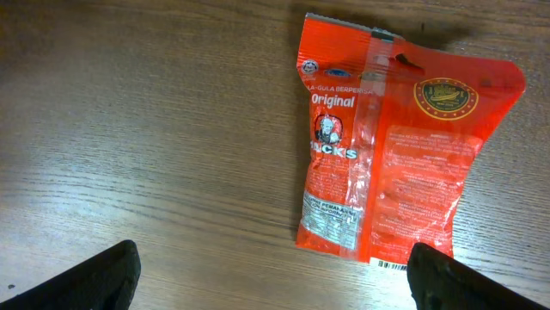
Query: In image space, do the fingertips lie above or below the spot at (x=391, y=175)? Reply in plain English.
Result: In the frame, the fingertips are below the spot at (x=391, y=175).
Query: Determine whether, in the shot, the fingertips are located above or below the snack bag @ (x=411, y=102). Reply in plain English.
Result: The fingertips appear below the snack bag @ (x=411, y=102) in the shot.
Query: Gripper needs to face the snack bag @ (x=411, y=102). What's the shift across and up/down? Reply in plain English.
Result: Needs 2.7 inches to the right and 1.4 inches up to point at the snack bag.
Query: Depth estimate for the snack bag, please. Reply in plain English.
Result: That's 5.5 inches.
